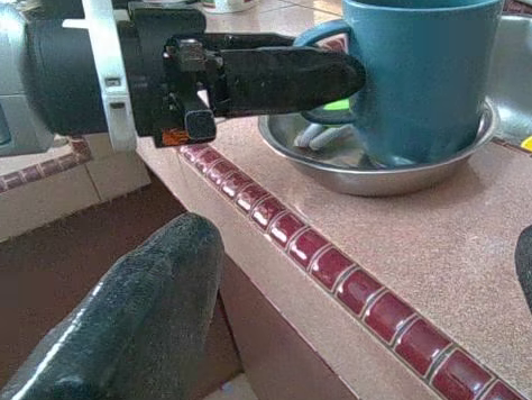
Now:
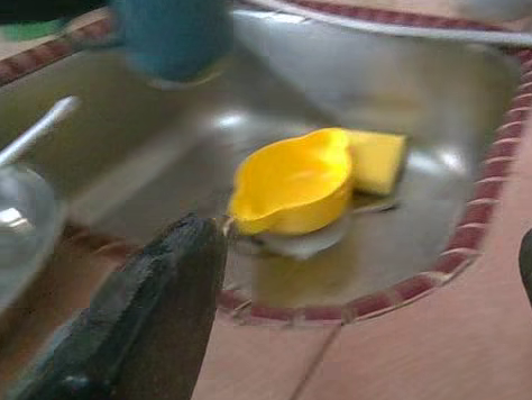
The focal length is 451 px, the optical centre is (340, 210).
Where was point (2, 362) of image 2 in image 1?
[459, 183]
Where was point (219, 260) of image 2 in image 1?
on the gripper
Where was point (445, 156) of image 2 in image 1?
out of view
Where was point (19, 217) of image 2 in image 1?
hidden
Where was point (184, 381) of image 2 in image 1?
on the gripper
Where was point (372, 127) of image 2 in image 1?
out of view
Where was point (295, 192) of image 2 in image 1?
out of view
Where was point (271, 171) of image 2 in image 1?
out of view
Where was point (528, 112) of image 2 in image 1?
out of view
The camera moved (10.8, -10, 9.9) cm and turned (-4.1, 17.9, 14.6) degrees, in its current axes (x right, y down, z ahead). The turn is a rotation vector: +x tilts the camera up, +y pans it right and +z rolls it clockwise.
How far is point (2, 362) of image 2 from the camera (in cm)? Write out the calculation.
Same point in image 1: (459, 183)
Lens distortion: small
Corrected for the turn = (459, 183) rotated by (4.1, -17.9, -14.6) degrees = (303, 141)
Shift in x = 303 - 2 = 301 px
Pixels from centre = 303 - 340 = -37 px
Depth = (focal length * move right - pixels from centre * move ahead) / shift = (451 * 10.8 - (-37) * 9.9) / 301 = (4870.8 - (-366.3)) / 301 = 5237.1 / 301 = 17.4 cm
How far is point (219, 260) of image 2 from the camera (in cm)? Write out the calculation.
Same point in image 1: it moves with the camera, so can't triangulate
Depth ≈ 9.6 cm
